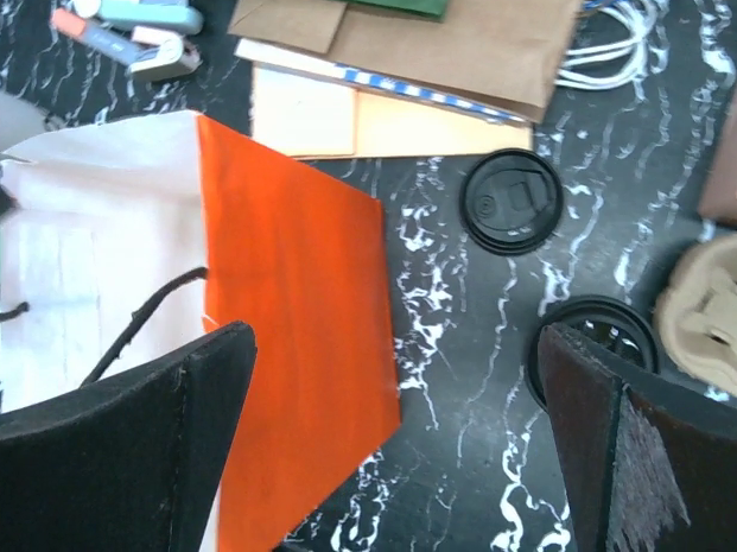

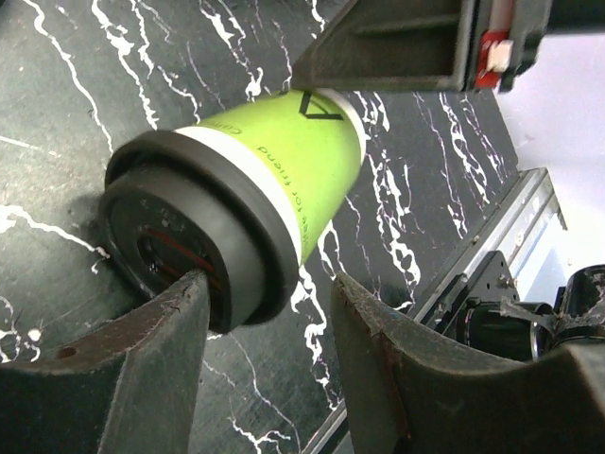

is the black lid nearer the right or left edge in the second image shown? Left.
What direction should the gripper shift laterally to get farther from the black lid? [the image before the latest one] Left.
